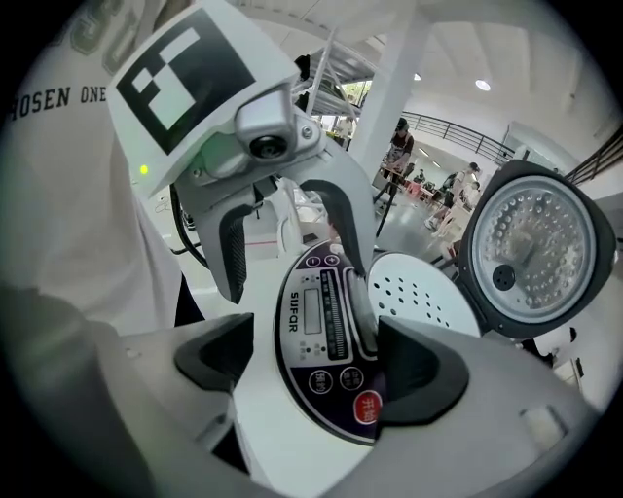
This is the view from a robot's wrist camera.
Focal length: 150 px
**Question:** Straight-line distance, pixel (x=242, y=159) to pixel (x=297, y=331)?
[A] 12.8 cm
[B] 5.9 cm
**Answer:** A

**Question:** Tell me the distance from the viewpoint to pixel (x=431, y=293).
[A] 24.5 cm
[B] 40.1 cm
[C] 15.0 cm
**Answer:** A

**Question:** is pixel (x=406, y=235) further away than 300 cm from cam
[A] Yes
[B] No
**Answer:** B

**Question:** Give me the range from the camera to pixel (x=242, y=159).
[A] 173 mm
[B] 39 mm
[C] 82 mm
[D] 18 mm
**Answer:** C

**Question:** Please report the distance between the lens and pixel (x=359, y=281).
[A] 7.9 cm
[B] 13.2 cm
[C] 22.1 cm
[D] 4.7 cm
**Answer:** B

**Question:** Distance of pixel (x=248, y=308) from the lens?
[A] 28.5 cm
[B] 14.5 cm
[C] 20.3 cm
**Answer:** A

